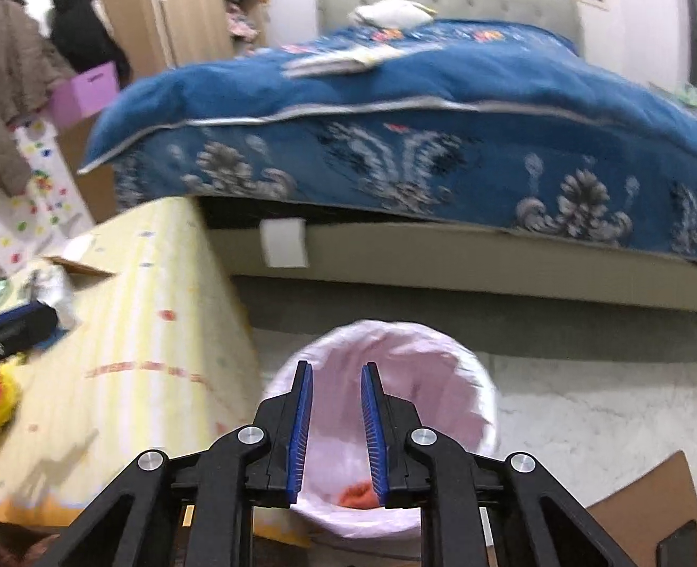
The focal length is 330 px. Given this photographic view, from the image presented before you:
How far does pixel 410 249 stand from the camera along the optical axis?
1.960 feet

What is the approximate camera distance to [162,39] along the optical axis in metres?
1.038

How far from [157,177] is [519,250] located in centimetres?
71.7

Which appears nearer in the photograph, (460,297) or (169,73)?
(169,73)

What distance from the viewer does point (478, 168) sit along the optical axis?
1.400 ft

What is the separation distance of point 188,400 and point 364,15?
6.906ft

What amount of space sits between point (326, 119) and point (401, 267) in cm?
32.1

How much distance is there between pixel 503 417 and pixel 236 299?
641mm

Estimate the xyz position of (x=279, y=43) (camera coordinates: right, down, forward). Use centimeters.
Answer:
(-51.1, -187.1, 201.4)

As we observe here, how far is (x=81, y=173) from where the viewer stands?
47.1cm

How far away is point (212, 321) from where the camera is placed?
398 mm

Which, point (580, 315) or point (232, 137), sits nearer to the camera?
point (232, 137)

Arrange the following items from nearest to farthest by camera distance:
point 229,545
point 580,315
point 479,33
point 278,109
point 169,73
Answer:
1. point 229,545
2. point 278,109
3. point 169,73
4. point 580,315
5. point 479,33

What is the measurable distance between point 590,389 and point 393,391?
0.504 metres

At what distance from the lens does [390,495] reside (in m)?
0.065

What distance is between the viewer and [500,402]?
59.6 centimetres

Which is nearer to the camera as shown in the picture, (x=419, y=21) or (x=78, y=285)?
(x=78, y=285)

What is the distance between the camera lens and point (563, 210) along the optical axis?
428 mm

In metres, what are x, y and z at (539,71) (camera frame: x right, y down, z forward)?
(0.269, -0.298, 0.329)

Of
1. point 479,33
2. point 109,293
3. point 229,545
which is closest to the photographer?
point 229,545

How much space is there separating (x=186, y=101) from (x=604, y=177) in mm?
669

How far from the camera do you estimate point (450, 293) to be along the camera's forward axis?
32.36 inches

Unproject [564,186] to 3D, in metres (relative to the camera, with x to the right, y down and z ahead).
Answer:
(0.327, -0.148, 0.402)
